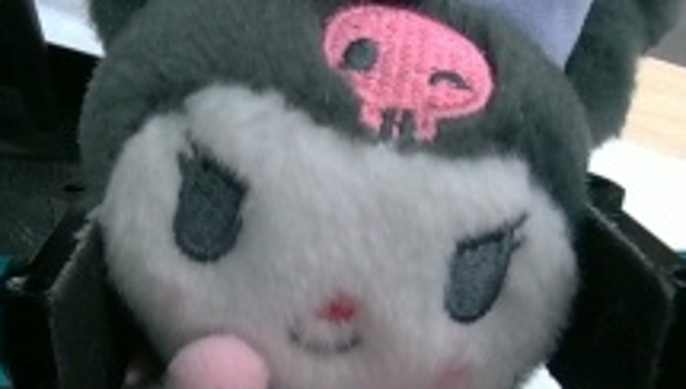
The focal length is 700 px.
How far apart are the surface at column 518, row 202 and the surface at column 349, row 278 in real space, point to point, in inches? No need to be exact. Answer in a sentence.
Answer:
The distance from the surface at column 518, row 202 to the surface at column 349, row 278 is 1 in.
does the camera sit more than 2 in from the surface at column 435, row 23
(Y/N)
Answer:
Y.
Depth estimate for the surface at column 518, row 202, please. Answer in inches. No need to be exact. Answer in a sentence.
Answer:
In this image, the depth of the surface at column 518, row 202 is roughly 3 in.
